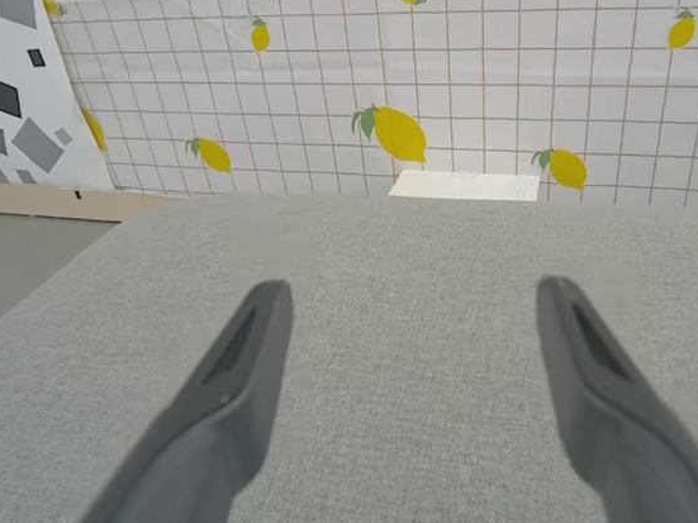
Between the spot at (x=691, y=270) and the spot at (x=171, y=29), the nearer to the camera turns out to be the spot at (x=691, y=270).
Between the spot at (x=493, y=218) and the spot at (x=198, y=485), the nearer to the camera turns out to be the spot at (x=198, y=485).
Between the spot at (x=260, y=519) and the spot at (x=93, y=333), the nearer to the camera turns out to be the spot at (x=260, y=519).
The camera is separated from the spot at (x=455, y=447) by 247 mm.
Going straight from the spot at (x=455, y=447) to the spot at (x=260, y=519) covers 80 mm.
